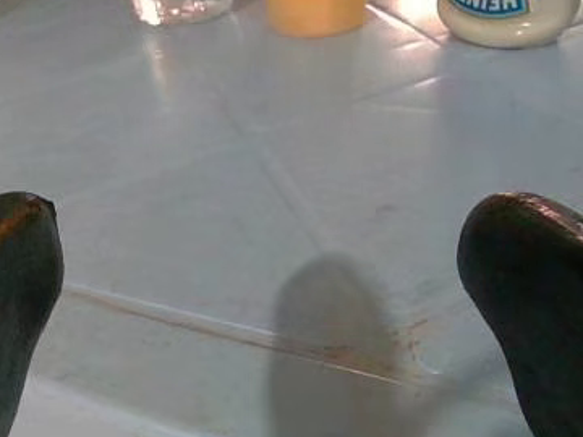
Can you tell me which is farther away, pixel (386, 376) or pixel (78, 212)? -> pixel (78, 212)
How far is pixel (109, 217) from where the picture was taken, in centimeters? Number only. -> 22
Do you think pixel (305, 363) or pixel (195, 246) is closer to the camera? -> pixel (305, 363)
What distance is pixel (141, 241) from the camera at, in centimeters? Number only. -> 21
